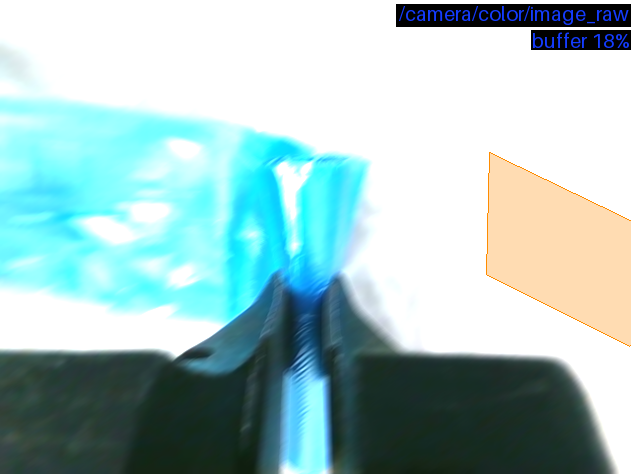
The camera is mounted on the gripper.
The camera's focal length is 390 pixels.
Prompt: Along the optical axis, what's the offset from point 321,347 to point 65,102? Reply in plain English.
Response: Something like 5.6 cm.

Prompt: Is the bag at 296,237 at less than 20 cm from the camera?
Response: yes

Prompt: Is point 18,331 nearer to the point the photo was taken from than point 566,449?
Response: no

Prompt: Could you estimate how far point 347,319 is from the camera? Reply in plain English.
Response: 9.7 cm or so.

